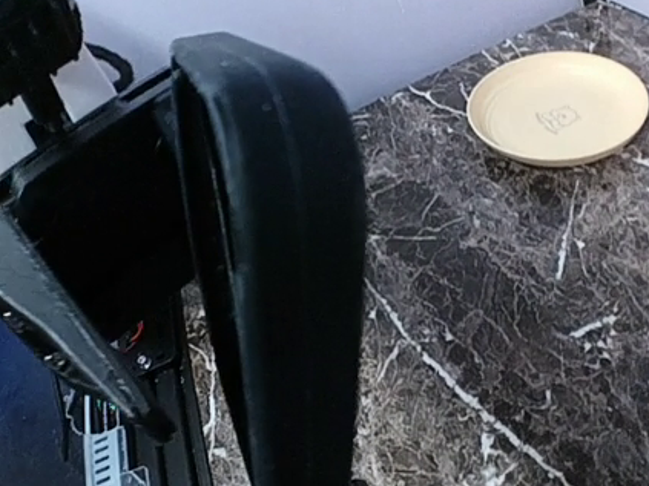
Behind point (160, 184), at a greater camera distance, sits point (523, 356), by 0.197 meters.
Weighing point (197, 402) against point (410, 34) for camera distance, the nearer is point (197, 402).
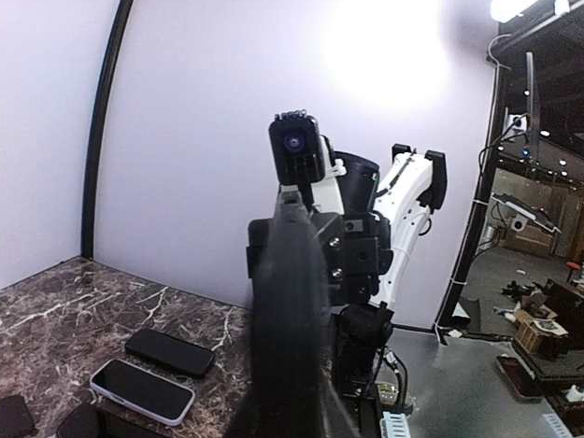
Weighing point (434, 159) against point (522, 369) for camera distance, the nearer is point (434, 159).
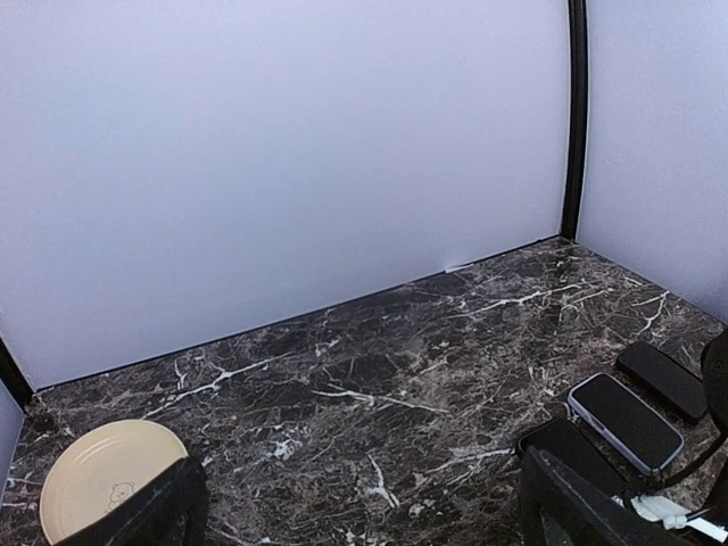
Weighing point (129, 305) against point (87, 52) for camera distance, the nearer is point (87, 52).
